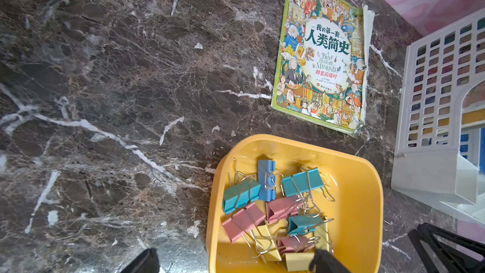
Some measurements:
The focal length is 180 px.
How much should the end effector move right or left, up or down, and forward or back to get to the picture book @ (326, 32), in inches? 6.2 right, 5.0 up and 12.1 forward
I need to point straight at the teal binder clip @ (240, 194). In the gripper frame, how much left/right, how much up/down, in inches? 0.2 right and 1.9 down
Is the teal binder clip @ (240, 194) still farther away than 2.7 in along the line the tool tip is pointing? Yes.
